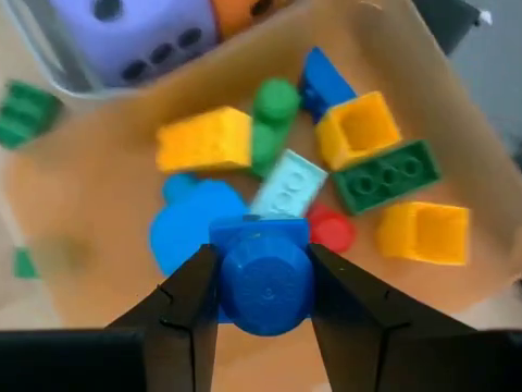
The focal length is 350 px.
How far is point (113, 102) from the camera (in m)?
0.192
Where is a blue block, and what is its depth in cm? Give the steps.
Position in the image: (263, 285)
Opposite edges: (257, 218), (269, 336)
Apparent size = sqrt((269 - 257)^2 + (336 - 218)^2) = 119 px
Actual size ≈ 3.4 cm
Distance = focal length * actual size / apparent size = 350 * 3.4 / 119 = 10.0 cm
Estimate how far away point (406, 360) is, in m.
0.053
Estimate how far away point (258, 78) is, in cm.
23.6
